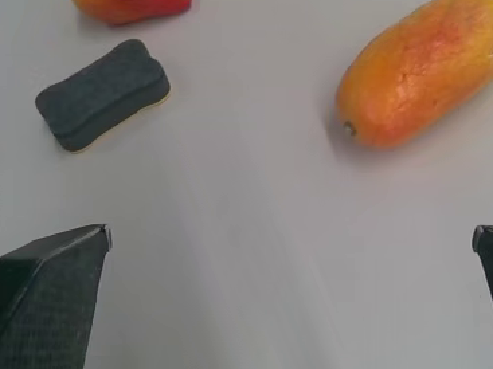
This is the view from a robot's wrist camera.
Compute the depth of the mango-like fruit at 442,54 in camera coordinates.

24.8 centimetres

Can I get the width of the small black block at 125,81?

3.6 centimetres

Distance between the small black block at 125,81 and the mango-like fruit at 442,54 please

16.8 centimetres

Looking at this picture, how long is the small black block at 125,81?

7.0 centimetres

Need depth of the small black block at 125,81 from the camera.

29.7 centimetres

